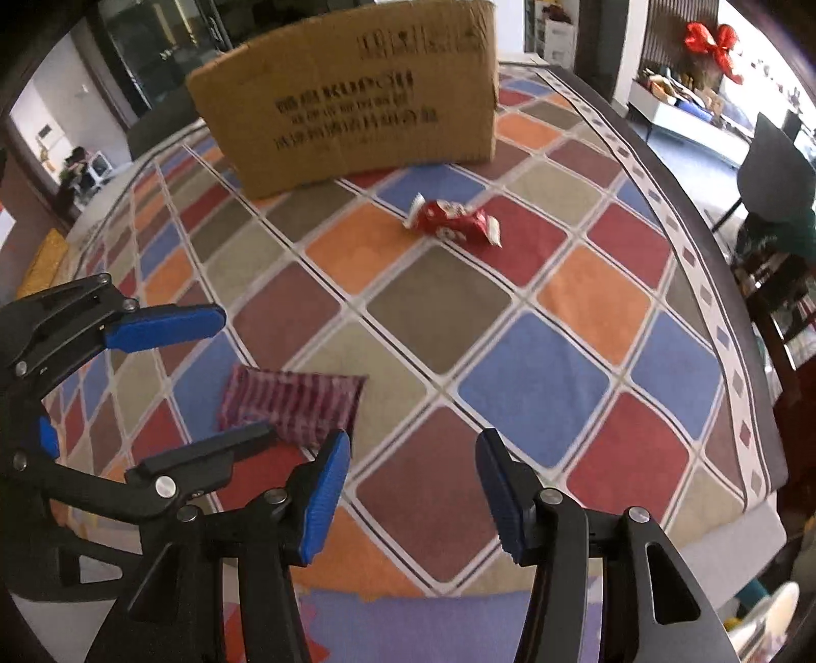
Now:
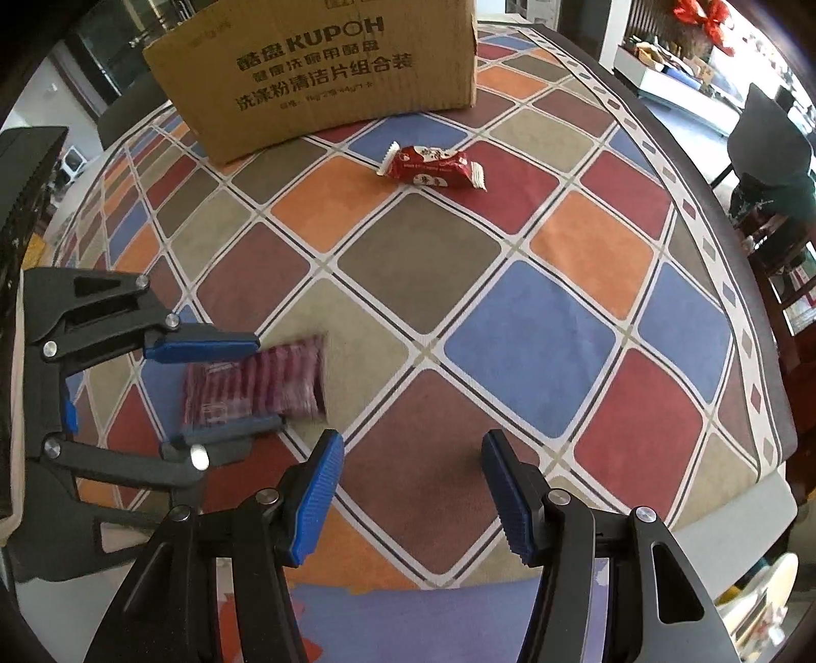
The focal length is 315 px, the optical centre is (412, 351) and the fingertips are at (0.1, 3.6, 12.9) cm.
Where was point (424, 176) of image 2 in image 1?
[446, 230]
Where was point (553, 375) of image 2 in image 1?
[551, 414]
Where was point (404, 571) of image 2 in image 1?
[412, 579]
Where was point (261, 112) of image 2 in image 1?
[296, 152]
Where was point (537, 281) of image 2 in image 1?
[541, 331]
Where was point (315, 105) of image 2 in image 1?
[347, 150]
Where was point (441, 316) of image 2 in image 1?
[456, 359]
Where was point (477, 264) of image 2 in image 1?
[489, 315]
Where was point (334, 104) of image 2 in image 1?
[364, 150]
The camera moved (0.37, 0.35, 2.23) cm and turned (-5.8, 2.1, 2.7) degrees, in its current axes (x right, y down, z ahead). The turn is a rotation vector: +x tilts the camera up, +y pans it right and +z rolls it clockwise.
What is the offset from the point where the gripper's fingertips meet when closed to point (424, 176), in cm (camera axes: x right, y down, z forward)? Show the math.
Same point in image 1: (446, 230)
Lens distortion: too large to triangulate
Depth ≈ 16.4 cm
Right of the camera ≈ 0.7 cm
Down from the camera ≈ -10.2 cm
Offset = (right, down, depth) - fingertips = (0.7, -10.2, 16.4) - (0.1, 3.6, 12.9) = (0.6, -13.8, 3.5) cm
Between the fingers? no
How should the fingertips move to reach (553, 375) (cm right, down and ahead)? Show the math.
Same point in image 1: (551, 414)
Lens distortion: too large to triangulate
Depth ≈ 13.3 cm
Right of the camera ≈ 6.4 cm
Down from the camera ≈ 1.1 cm
Offset = (right, down, depth) - fingertips = (6.4, 1.1, 13.3) - (0.1, 3.6, 12.9) = (6.3, -2.5, 0.4) cm
Between the fingers? no
